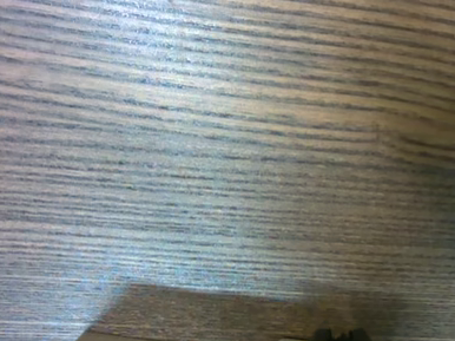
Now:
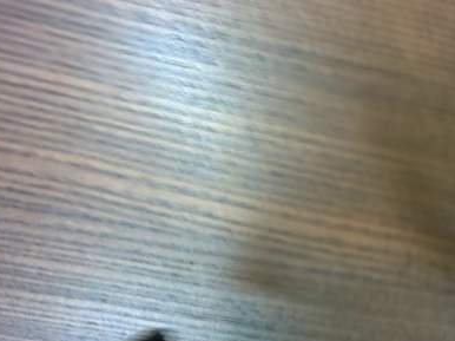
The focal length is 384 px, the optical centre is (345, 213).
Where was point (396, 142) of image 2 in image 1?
out of view
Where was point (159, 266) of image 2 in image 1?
[85, 171]
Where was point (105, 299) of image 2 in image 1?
[32, 217]
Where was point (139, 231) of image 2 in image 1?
[52, 131]
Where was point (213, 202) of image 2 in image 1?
[133, 85]
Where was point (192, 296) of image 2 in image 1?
[131, 204]
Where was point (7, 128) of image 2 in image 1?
out of view
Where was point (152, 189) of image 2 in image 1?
[56, 75]
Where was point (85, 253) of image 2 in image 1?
out of view
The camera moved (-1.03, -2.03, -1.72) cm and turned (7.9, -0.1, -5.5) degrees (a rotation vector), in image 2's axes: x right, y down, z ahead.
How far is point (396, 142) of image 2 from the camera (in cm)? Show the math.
In image 1: out of view, so can't triangulate
Depth ≈ 11.4 cm
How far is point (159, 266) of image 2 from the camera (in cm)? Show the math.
In image 1: (85, 171)
Lens distortion: small
With the camera's turn undone = (85, 171) rotated by (-7.9, 0.1, 5.5) degrees = (91, 200)
Shift in x = 91 − 159 = -68 px
Pixels from centre = 91 − 345 = -254 px
Depth = (focal length × move right − pixels from centre × move ahead) ÷ shift = (384 × (-1.03) − (-254) × (-1.72)) ÷ (-68) = (-395.52 − 436.88) ÷ (-68) = -832.4 ÷ (-68) = 12.2 cm
